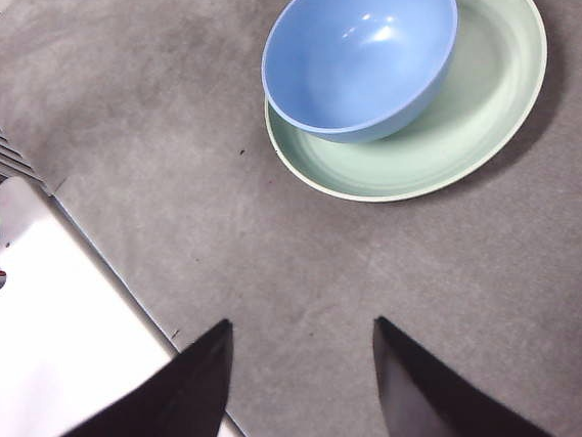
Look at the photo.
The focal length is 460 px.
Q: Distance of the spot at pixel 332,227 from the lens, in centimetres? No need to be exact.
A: Estimated at 34 centimetres.
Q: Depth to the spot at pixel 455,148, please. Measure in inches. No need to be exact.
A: That's 12 inches.
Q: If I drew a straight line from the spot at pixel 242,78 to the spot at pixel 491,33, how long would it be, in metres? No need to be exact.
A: 0.21 metres
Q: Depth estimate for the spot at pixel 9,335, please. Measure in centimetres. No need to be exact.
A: Estimated at 43 centimetres.
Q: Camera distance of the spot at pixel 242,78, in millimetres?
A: Its depth is about 421 millimetres.
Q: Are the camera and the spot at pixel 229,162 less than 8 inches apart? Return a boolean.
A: False
